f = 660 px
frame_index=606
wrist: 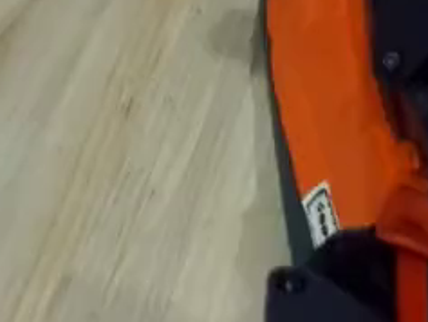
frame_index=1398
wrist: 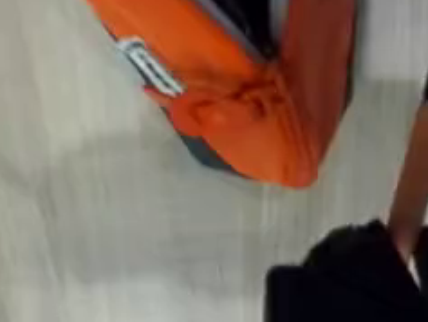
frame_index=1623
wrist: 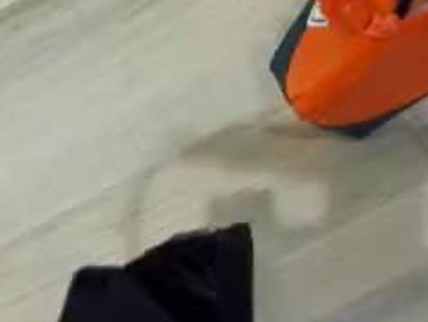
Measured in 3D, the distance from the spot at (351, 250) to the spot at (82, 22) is 22.9 centimetres.
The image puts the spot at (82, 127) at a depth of 43.9 centimetres.
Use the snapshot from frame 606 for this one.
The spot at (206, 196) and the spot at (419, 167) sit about 14.2 centimetres from each other.
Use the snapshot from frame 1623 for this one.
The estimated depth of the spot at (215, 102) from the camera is 42.8 centimetres.
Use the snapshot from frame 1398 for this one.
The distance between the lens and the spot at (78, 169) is 31.3 centimetres.
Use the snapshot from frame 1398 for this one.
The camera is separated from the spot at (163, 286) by 33.5 centimetres.
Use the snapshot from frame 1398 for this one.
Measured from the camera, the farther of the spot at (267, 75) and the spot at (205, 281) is the spot at (205, 281).
